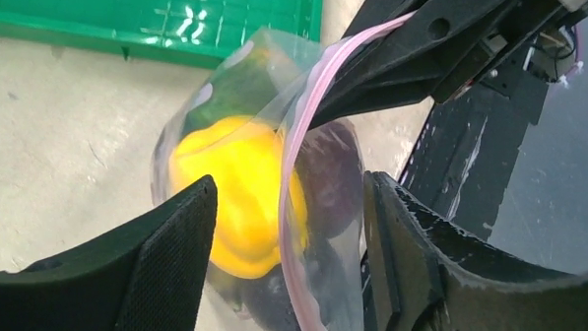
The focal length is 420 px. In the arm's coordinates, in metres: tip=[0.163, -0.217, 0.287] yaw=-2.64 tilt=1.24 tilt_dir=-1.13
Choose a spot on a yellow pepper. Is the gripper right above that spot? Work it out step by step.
Yellow pepper: at (234, 194)
Going straight down, the gripper lands at: (276, 207)
Error right in the picture ≈ -0.019 m
Error up in the picture ≈ 0.006 m
Picture right, in the arm's axes = (cos(yaw), sin(yaw)) = (cos(-2.64), sin(-2.64)) = (-0.877, -0.481)
Picture up, in the arm's axes = (-sin(yaw), cos(yaw)) = (0.481, -0.877)
Move = error right * picture right + error up * picture up = -0.019 * (-0.877, -0.481) + 0.006 * (0.481, -0.877) = (0.020, 0.004) m
Target = tip + move = (0.163, -0.217) + (0.020, 0.004) = (0.183, -0.213) m
Length of the move = sqrt(0.020^2 + 0.004^2) = 0.02040 m
Lined up (within 0.02 m)? 0.02040 >= 0.02, so no
